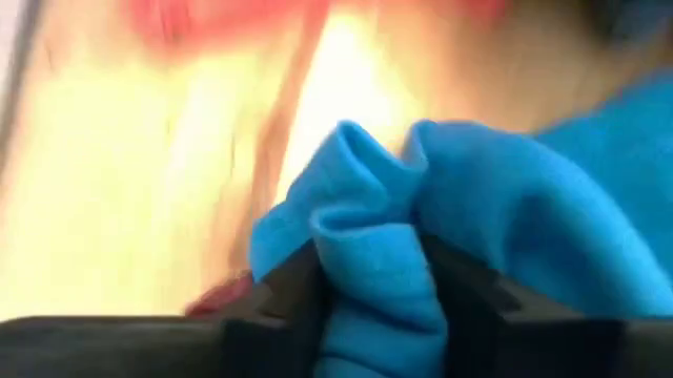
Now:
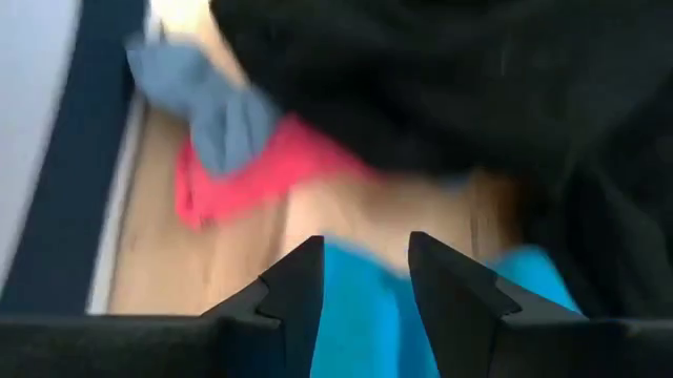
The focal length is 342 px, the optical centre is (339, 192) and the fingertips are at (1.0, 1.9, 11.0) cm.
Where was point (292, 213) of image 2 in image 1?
[321, 55]
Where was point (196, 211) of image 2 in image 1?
[157, 7]
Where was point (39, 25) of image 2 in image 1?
out of view
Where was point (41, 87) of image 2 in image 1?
out of view
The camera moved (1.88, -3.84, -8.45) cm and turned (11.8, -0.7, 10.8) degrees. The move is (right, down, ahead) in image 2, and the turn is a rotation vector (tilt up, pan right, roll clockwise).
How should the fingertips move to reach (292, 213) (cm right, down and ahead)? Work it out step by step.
Same point in image 1: (321, 55)
Lens distortion: small
With the camera's turn undone = (321, 55) rotated by (-11.8, 0.7, -10.8) degrees = (309, 136)
Parallax in y = 136 − 213 = -77 px
Pixels from centre = 136 − 192 = -56 px
Depth = (focal length × move down − pixels from centre × move ahead) ÷ parallax = (342 × (-3.84) − (-56) × (-8.45)) ÷ (-77) = (-1313.28 − 473.2) ÷ (-77) = -1786.48 ÷ (-77) = 23.2 cm
Right of the camera = (x − centre x) × depth ÷ focal length = (292 − 339) × 23.2 ÷ 342 = -3.2 cm
Down from the camera = (y − centre y) × depth ÷ focal length = (213 − 192) × 23.2 ÷ 342 = 1.4 cm
From the fingertips = (right, down, depth) − fingertips = (-3.2, 1.4, 23.2) − (1.0, 1.9, 11.0) = (-4.2, -0.5, 12.2) cm
Between the fingers? no
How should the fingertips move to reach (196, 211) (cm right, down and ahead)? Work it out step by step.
Same point in image 1: (157, 7)
Lens distortion: small
With the camera's turn undone = (157, 7) rotated by (-11.8, 0.7, -10.8) degrees = (153, 123)
Parallax in y = 123 − 211 = -88 px
Pixels from centre = 123 − 192 = -69 px
Depth = (focal length × move down − pixels from centre × move ahead) ÷ parallax = (342 × (-3.84) − (-69) × (-8.45)) ÷ (-88) = (-1313.28 − 583.05) ÷ (-88) = -1896.33 ÷ (-88) = 21.5 cm
Right of the camera = (x − centre x) × depth ÷ focal length = (196 − 339) × 21.5 ÷ 342 = -9.0 cm
Down from the camera = (y − centre y) × depth ÷ focal length = (211 − 192) × 21.5 ÷ 342 = 1.2 cm
From the fingertips = (right, down, depth) − fingertips = (-9.0, 1.2, 21.5) − (1.0, 1.9, 11.0) = (-10.0, -0.7, 10.5) cm
Between the fingers? no
